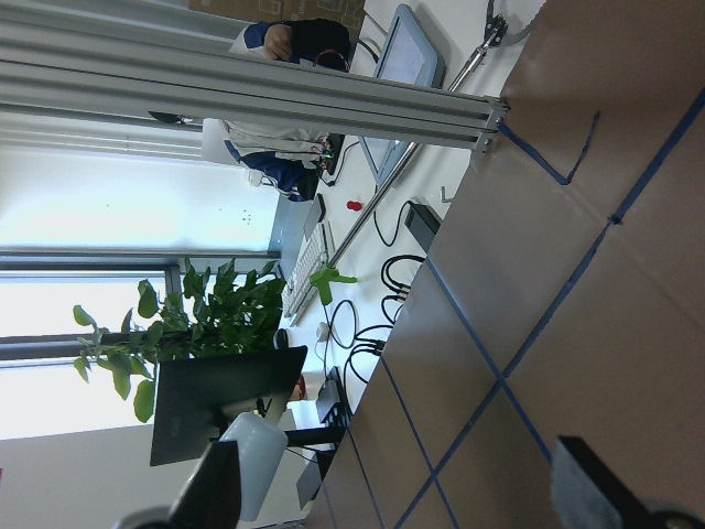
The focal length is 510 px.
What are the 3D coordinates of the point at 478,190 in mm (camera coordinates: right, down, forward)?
(166, -100, 690)

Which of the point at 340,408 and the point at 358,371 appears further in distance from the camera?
the point at 340,408

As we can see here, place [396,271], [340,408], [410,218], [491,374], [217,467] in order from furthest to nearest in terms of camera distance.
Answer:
[340,408]
[396,271]
[410,218]
[491,374]
[217,467]

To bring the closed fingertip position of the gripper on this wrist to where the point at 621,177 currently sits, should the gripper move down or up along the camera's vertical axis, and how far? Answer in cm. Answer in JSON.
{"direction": "up", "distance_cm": 14.1}

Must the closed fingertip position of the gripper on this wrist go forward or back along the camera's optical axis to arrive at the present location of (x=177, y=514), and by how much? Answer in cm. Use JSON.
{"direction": "back", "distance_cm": 5.0}

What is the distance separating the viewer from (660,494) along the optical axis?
456 mm

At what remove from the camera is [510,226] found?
0.63 meters

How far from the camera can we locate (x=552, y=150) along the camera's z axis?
1.873 feet

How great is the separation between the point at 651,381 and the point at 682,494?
0.315 ft

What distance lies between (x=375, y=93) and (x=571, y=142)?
0.712 ft

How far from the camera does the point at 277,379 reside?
1.18m

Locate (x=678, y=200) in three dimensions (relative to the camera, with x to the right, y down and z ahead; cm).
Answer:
(28.0, -5.6, 44.2)

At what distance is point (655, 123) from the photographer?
1.510 feet

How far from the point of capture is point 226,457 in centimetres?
13.3

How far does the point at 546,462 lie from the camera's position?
57.9 centimetres

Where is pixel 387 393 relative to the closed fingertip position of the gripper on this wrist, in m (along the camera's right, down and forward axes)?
(0.047, 0.178, 0.774)

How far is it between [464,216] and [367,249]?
47.5 cm

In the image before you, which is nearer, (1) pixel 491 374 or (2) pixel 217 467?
(2) pixel 217 467

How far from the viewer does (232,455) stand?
0.14 metres

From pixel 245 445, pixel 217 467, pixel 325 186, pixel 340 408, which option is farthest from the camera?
pixel 325 186

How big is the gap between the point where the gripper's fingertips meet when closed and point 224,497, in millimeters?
54

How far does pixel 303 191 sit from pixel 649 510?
5.768 ft

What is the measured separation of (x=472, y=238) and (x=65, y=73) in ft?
1.66

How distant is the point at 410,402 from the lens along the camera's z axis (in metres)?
0.86

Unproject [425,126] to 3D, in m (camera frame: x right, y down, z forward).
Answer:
(0.084, -0.164, 0.607)

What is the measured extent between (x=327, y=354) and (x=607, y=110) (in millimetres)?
1030
